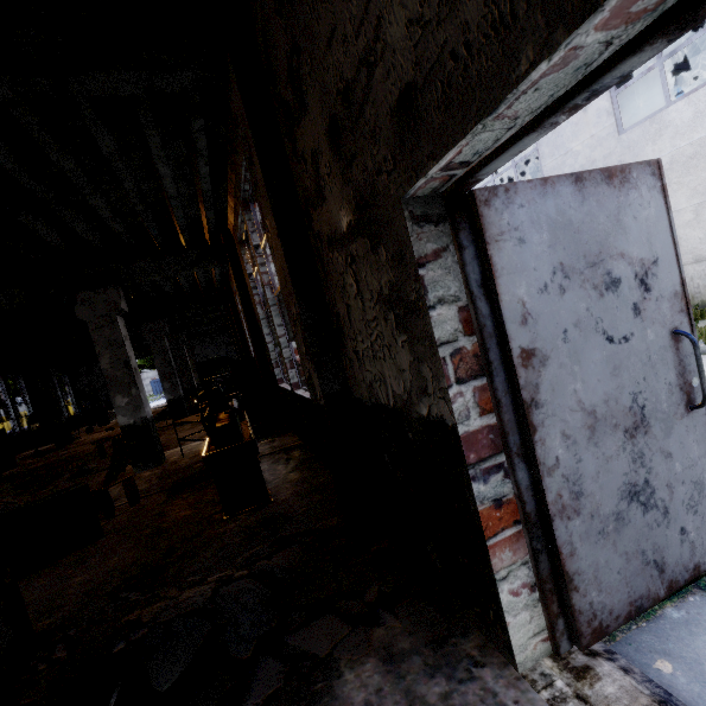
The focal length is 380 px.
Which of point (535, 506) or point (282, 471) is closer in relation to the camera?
point (535, 506)

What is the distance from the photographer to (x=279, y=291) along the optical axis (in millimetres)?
5701

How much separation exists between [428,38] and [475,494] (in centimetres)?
171

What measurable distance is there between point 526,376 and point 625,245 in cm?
89

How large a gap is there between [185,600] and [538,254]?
3.05m

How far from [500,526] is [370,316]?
4.17ft

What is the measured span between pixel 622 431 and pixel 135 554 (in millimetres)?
4589

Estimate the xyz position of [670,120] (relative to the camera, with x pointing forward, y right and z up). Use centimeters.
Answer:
(895, 732, 536)

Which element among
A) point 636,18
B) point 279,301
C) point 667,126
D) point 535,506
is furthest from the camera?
point 667,126

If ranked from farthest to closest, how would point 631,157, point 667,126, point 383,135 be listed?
1. point 631,157
2. point 667,126
3. point 383,135

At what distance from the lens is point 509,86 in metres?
0.99

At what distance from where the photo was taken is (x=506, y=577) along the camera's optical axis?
1.73 meters

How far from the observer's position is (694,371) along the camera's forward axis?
2.05 metres

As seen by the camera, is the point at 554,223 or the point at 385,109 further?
the point at 554,223

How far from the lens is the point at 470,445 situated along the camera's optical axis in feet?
5.53

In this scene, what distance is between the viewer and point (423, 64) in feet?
4.16

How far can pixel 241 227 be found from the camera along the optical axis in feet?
23.9

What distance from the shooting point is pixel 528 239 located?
173cm

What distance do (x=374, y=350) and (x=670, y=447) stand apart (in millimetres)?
1636

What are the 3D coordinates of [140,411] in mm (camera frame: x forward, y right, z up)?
(7882, -4463, -1221)

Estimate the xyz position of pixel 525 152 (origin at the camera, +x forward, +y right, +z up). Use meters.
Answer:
(20.43, 9.10, 10.63)

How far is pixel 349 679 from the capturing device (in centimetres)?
192
